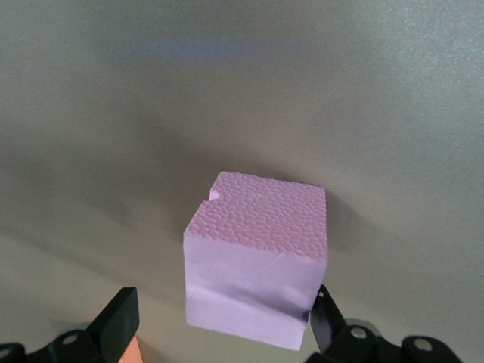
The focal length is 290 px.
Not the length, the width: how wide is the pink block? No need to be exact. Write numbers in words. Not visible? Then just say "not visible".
six centimetres
